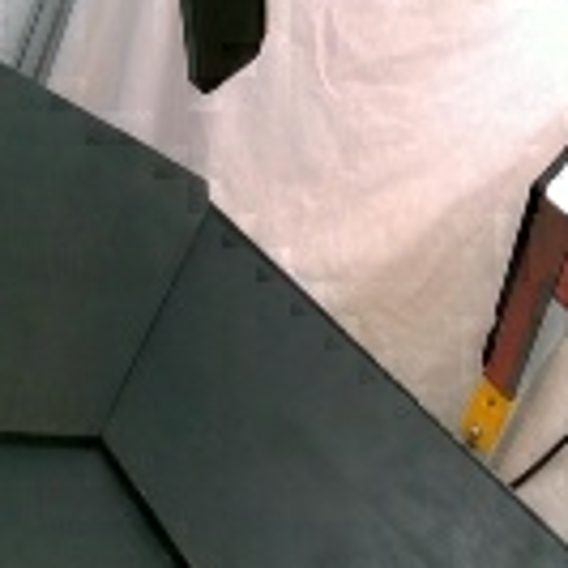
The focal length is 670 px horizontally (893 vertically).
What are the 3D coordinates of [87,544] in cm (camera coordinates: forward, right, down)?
(43.6, -12.8, 12.8)

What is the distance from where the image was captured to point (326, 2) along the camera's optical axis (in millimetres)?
772

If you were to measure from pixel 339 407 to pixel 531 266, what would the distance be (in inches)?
16.70

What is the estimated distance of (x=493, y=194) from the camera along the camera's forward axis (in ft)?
1.97

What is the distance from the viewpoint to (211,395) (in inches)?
21.38

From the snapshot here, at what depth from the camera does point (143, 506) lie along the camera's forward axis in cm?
49.8

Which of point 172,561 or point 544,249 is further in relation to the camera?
point 172,561

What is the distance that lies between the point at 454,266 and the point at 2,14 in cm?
74.5

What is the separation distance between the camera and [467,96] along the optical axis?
65.4cm

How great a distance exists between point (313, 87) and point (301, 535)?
410mm

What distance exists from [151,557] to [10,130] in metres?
0.25

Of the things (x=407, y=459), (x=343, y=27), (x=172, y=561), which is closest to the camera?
(x=172, y=561)

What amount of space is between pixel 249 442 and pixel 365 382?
0.10 metres

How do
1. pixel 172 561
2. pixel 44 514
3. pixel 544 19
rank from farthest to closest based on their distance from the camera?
pixel 544 19
pixel 172 561
pixel 44 514

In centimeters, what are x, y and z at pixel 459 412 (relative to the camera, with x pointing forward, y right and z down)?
(58.7, 15.6, 8.6)

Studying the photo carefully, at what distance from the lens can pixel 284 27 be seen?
786 millimetres

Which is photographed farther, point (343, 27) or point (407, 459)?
point (343, 27)

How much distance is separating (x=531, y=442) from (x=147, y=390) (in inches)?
13.14

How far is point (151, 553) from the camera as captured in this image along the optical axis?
1.541 feet

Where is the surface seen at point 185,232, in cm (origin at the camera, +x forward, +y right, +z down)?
(64.2, -9.3, -3.6)

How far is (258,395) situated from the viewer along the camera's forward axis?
0.54 m

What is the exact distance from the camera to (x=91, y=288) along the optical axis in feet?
1.76
